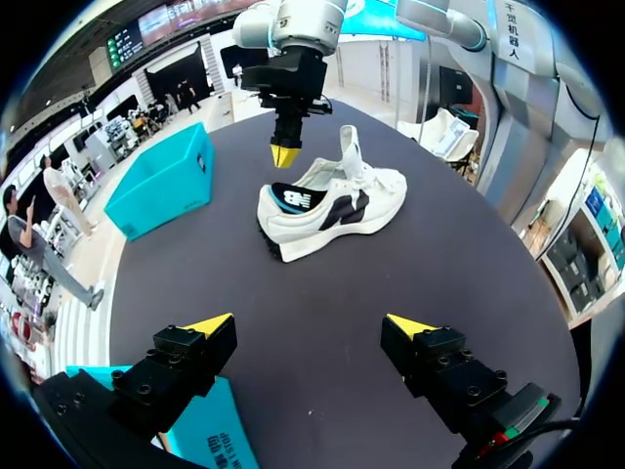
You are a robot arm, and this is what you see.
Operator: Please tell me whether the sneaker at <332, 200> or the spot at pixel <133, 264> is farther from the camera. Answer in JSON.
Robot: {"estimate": "spot at pixel <133, 264>"}
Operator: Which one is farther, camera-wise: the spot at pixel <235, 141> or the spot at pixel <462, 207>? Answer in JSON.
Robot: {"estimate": "spot at pixel <235, 141>"}
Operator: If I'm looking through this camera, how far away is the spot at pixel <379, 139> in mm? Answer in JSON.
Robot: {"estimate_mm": 578}
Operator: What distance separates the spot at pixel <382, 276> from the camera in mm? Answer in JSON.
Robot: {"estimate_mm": 306}
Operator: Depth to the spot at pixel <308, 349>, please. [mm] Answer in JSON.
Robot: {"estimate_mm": 252}
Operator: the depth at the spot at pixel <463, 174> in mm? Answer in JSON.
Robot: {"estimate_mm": 1153}
